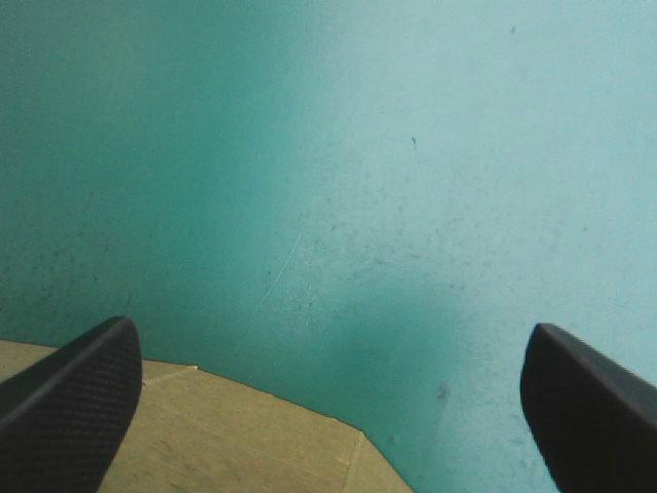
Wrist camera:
Q1. From the camera, how far is the spot at pixel (216, 52)?
A1. 32.7 cm

Q2. What's the depth to the spot at pixel (453, 362)?
A2. 28.4 cm

Q3. Please report the distance between the lens and the spot at pixel (346, 65).
A3. 31.4 cm

